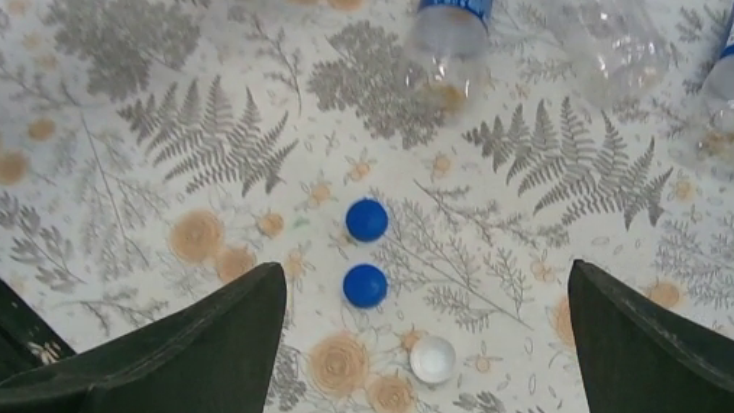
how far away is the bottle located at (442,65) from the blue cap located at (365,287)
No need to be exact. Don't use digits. One hundred ninety-one millimetres
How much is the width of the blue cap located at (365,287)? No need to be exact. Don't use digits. Thirty millimetres
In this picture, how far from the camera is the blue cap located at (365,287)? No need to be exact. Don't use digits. Three hundred ninety-two millimetres
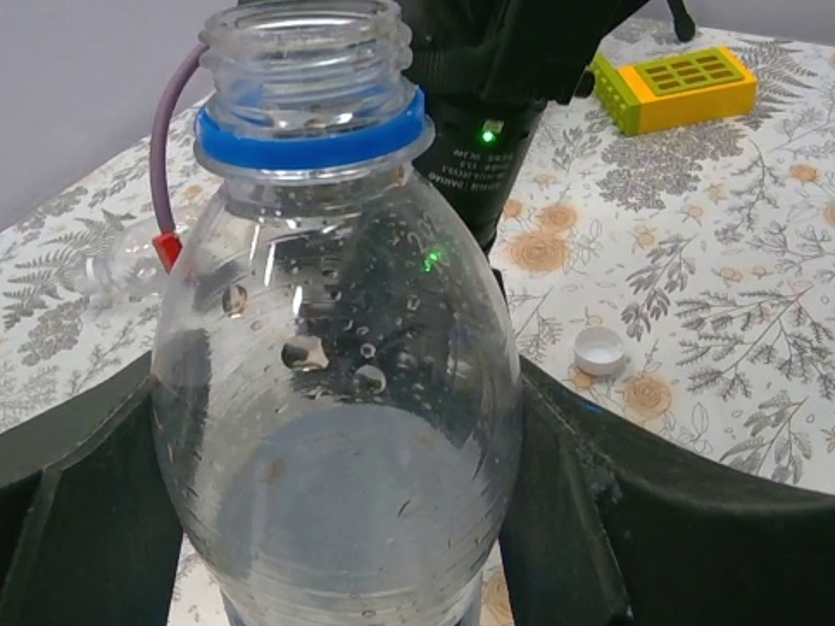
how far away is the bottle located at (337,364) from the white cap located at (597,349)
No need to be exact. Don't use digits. Three hundred eighty-seven millimetres
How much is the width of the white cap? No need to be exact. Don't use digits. Thirty millimetres
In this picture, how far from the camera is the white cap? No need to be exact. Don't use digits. Four hundred thirty-five millimetres
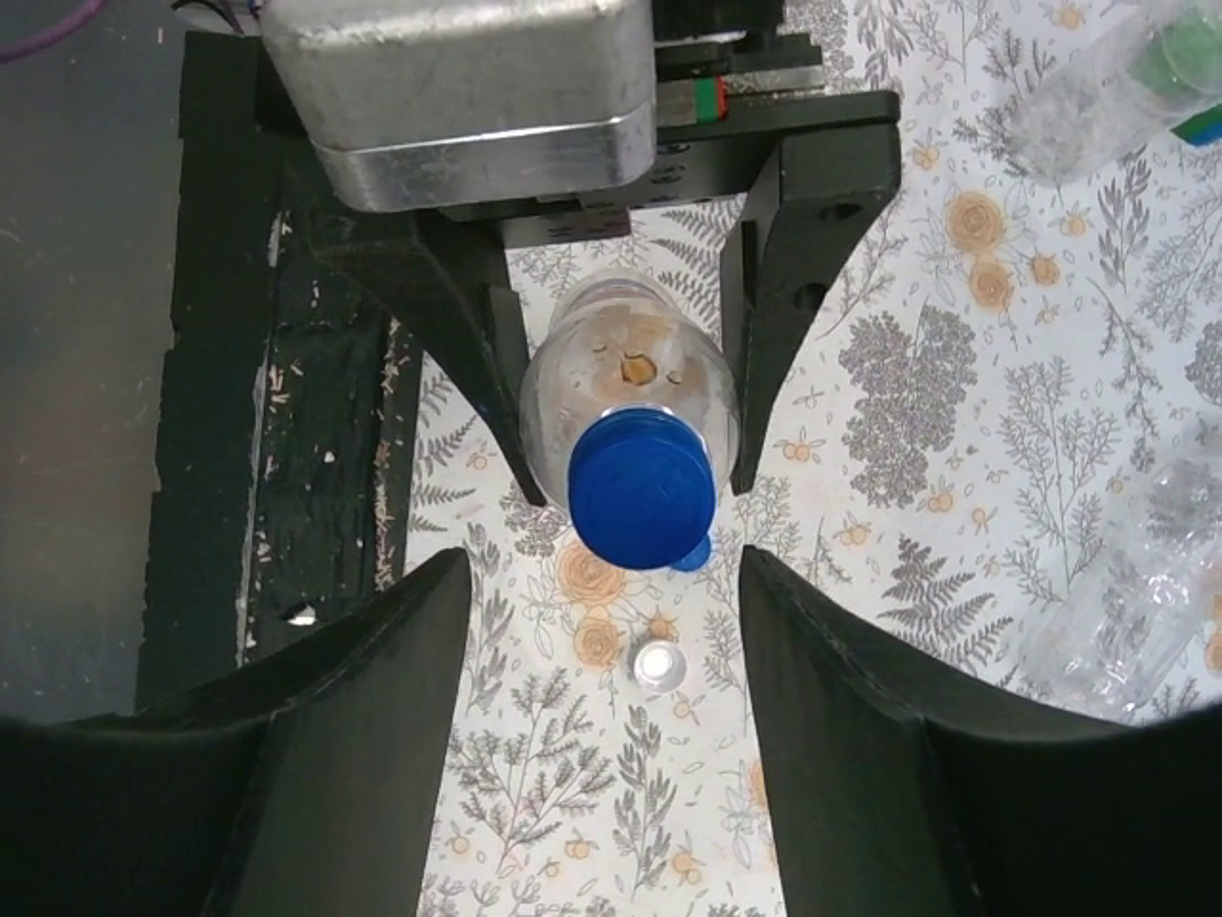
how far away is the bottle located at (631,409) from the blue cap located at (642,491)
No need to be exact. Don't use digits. Nineteen millimetres
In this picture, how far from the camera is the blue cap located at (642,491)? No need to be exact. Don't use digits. One hundred forty-eight millimetres
